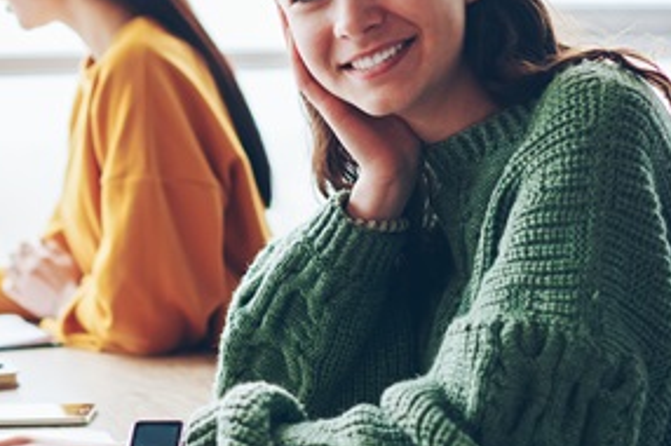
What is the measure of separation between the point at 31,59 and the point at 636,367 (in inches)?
75.1

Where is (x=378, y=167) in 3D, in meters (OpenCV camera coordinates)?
(0.04, -0.05, 1.37)

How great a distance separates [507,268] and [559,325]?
8 centimetres

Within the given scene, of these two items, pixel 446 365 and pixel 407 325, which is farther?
pixel 407 325

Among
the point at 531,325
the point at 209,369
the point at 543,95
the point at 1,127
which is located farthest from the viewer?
the point at 1,127

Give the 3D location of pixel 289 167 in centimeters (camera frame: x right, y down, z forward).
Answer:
(-9, -11, 296)

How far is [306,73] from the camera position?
1.46 m

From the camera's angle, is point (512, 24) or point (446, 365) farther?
point (512, 24)

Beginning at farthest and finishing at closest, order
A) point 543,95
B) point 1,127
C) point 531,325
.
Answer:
point 1,127 > point 543,95 > point 531,325

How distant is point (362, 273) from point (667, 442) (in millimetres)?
311

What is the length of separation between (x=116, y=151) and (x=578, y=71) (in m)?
0.89

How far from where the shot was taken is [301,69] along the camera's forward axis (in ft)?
4.81

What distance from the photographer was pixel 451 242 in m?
1.33

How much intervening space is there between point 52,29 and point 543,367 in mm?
1921

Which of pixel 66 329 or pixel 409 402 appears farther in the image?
pixel 66 329

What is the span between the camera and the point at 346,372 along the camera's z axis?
4.45 feet

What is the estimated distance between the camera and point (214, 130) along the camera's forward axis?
201cm

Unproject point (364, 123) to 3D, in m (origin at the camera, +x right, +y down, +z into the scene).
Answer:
(0.03, -0.09, 1.41)

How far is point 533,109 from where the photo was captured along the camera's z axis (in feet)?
4.24

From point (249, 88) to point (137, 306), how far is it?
1.12 m

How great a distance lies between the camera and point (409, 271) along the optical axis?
1.39 metres

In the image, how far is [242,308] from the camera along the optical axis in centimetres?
138

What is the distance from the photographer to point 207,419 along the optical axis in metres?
1.12
